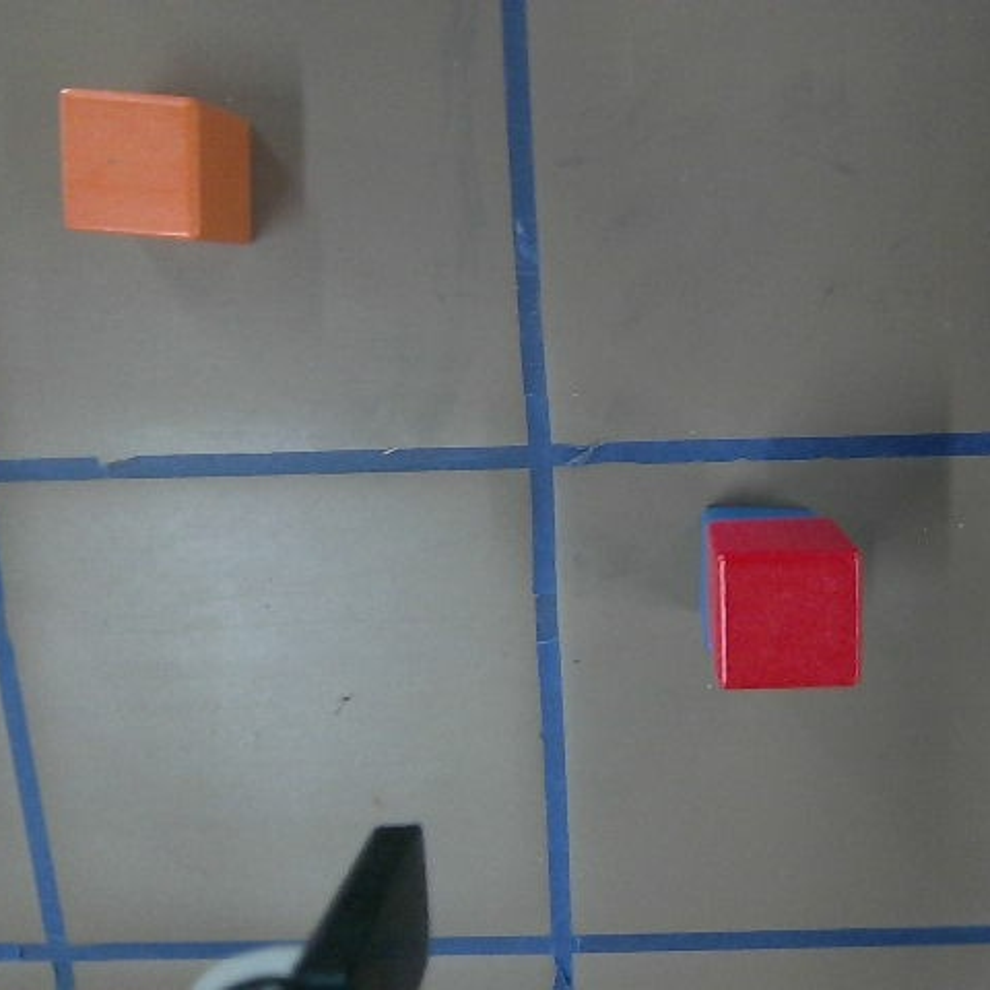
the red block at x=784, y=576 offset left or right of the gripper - Right: 3.7 centimeters.
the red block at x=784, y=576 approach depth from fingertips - 16.9 centimeters.
